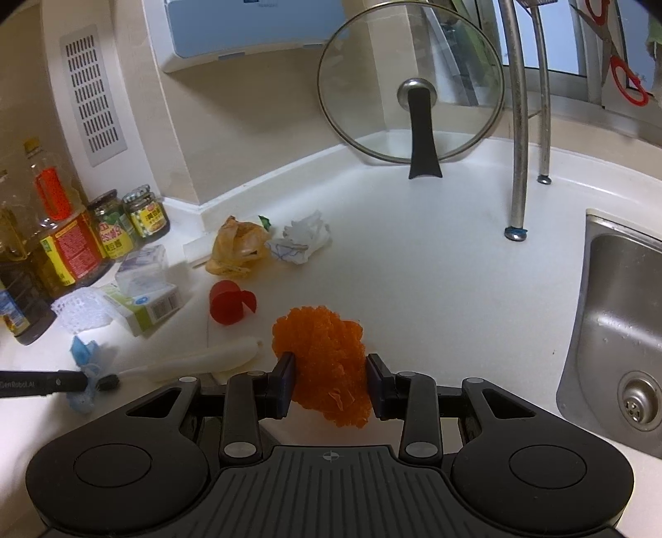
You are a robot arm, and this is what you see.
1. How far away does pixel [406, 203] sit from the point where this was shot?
roughly 41.9 cm
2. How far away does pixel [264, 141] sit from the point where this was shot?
roughly 44.5 cm
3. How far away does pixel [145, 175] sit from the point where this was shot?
roughly 51.2 cm
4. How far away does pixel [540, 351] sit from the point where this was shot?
roughly 18.6 cm
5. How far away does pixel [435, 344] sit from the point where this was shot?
roughly 21.7 cm
